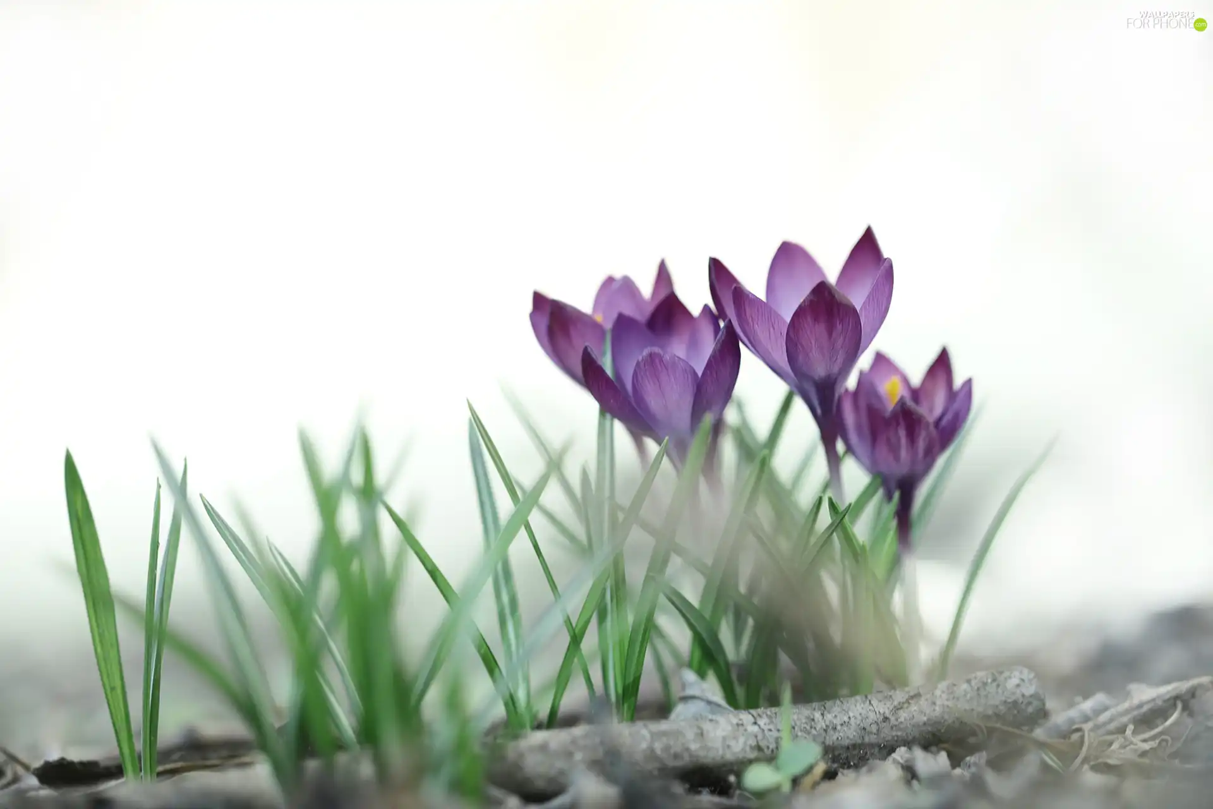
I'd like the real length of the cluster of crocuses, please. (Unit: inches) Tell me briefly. Looks like 4 inches.
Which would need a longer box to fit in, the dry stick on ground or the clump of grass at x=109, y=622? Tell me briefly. The dry stick on ground, at its longest.
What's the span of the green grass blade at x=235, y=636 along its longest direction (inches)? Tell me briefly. 3 inches.
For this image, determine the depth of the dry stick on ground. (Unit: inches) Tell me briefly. It's 10 inches away.
